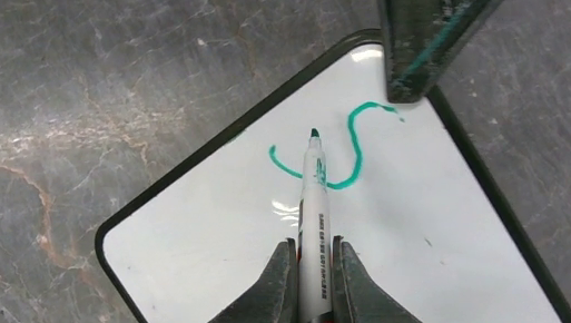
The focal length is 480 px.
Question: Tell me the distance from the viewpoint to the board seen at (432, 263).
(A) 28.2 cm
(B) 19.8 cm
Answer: B

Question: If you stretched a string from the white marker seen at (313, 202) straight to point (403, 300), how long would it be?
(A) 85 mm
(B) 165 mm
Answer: A

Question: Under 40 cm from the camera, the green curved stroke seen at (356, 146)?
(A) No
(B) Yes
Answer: B

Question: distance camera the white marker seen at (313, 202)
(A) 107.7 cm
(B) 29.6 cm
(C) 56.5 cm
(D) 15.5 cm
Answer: D

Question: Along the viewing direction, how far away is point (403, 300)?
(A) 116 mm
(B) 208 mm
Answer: B

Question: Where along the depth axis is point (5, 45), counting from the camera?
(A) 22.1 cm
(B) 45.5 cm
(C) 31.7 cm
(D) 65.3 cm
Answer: C

